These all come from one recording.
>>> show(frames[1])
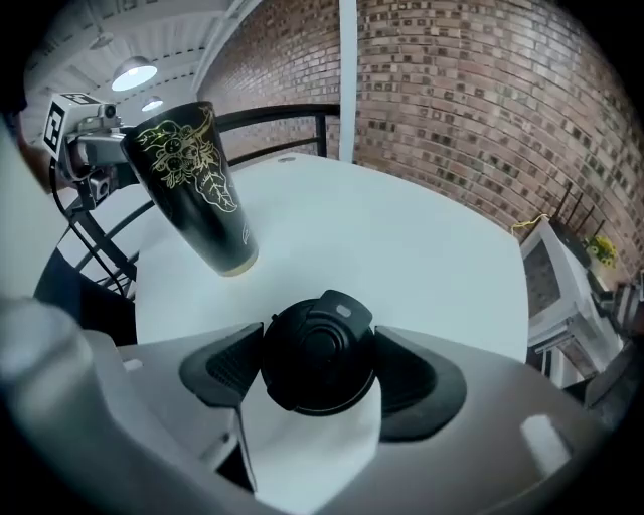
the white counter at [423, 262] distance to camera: 0.17m
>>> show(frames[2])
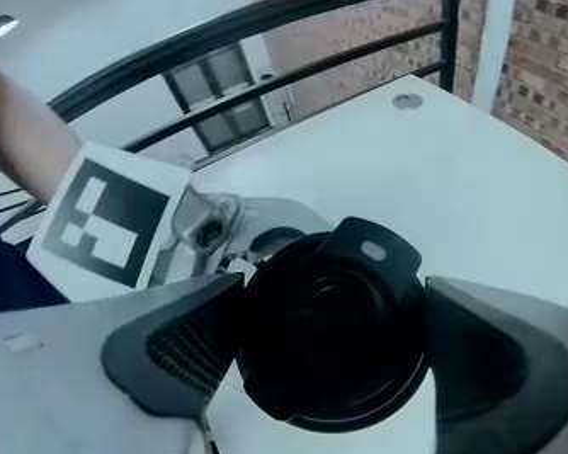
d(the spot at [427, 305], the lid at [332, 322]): 0.04m
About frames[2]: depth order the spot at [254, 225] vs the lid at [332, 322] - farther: The spot at [254, 225]
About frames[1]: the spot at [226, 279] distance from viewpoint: 0.17m
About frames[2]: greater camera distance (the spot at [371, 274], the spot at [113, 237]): The spot at [113, 237]
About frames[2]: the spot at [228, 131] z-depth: 3.73m
